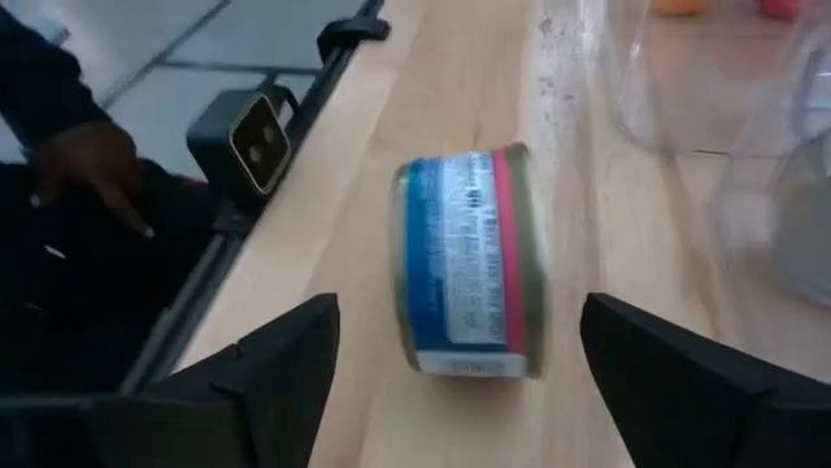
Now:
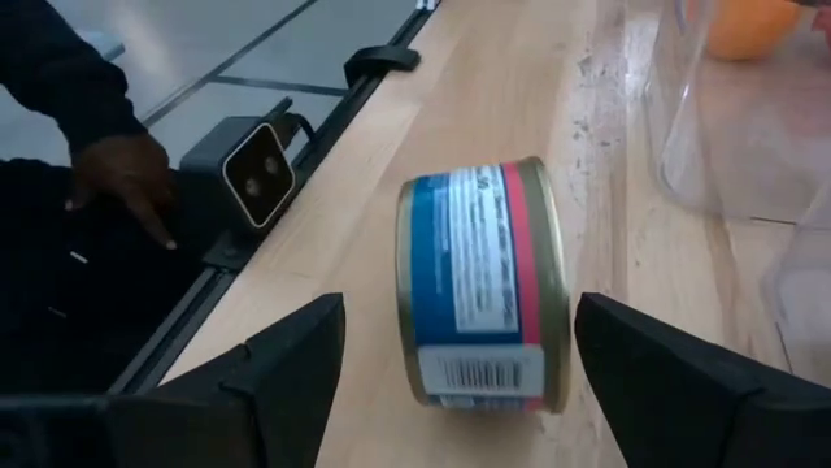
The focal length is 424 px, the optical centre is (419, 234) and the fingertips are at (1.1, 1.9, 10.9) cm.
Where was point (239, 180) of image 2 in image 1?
[243, 148]
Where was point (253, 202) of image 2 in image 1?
[256, 169]
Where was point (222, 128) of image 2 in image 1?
[221, 100]
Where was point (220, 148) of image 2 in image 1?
[223, 120]
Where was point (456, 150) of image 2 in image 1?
[435, 112]
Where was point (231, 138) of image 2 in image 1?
[232, 110]
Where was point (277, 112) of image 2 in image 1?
[266, 85]
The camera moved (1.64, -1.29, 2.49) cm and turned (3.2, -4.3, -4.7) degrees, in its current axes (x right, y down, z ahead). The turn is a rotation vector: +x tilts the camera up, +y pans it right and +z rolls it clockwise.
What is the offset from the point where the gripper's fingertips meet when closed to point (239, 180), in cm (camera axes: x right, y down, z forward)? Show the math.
Match in image 1: (243, 148)
Lens distortion: small
Corrected for the turn = (243, 148) rotated by (-3.2, 4.3, 4.7) degrees = (287, 162)
Shift in x = 287 - 239 = 48 px
Pixels from centre = 287 - 419 = -132 px
Depth = (focal length * move right - pixels from centre * move ahead) / shift = (424 * 1.64 - (-132) * 2.49) / 48 = (695.36 - (-328.68)) / 48 = 1024.04 / 48 = 21.3 cm
Right of the camera = (x - centre x) * depth / focal length = (239 - 419) * 21.3 / 424 = -9.0 cm
Down from the camera = (y - centre y) * depth / focal length = (180 - 234) * 21.3 / 424 = -2.7 cm
From the fingertips = (right, down, depth) - fingertips = (-9.0, -2.7, 21.3) - (1.1, 1.9, 10.9) = (-10.1, -4.6, 10.4) cm
Would closing now pinch that exact spot? no
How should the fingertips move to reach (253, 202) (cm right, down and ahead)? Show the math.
Match in image 1: (256, 169)
Lens distortion: small
Corrected for the turn = (256, 169) rotated by (-3.2, 4.3, 4.7) degrees = (297, 183)
Shift in x = 297 - 253 = 44 px
Pixels from centre = 297 - 419 = -122 px
Depth = (focal length * move right - pixels from centre * move ahead) / shift = (424 * 1.64 - (-122) * 2.49) / 44 = (695.36 - (-303.78)) / 44 = 999.14 / 44 = 22.7 cm
Right of the camera = (x - centre x) * depth / focal length = (253 - 419) * 22.7 / 424 = -8.9 cm
Down from the camera = (y - centre y) * depth / focal length = (202 - 234) * 22.7 / 424 = -1.7 cm
From the fingertips = (right, down, depth) - fingertips = (-8.9, -1.7, 22.7) - (1.1, 1.9, 10.9) = (-10.0, -3.6, 11.8) cm
Would closing now pinch that exact spot? no
